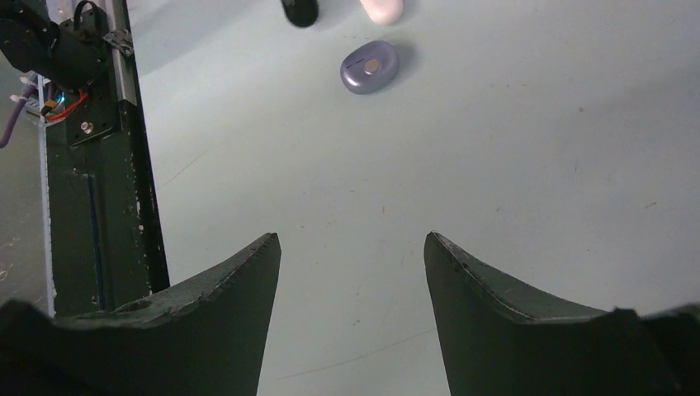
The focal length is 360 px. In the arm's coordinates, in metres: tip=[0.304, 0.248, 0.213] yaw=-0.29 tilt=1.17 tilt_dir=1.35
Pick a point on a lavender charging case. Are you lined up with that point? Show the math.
Lavender charging case: at (371, 65)
Spot straight below the gripper: (386, 273)
Error right in the picture ≈ -0.008 m
Error up in the picture ≈ 0.206 m
Picture right, in the arm's axes = (cos(yaw), sin(yaw)) = (cos(-0.29), sin(-0.29)) = (0.958, -0.286)
Picture up, in the arm's axes = (-sin(yaw), cos(yaw)) = (0.286, 0.958)
Move = error right · picture right + error up · picture up = -0.008 · (0.958, -0.286) + 0.206 · (0.286, 0.958) = (0.051, 0.200) m
Goal = tip + move = (0.304, 0.248) + (0.051, 0.200) = (0.355, 0.448) m
Length of the move = √(0.051² + 0.200²) = 0.206 m
Lined up (within 0.02 m)? 0.206 ≥ 0.02, so no
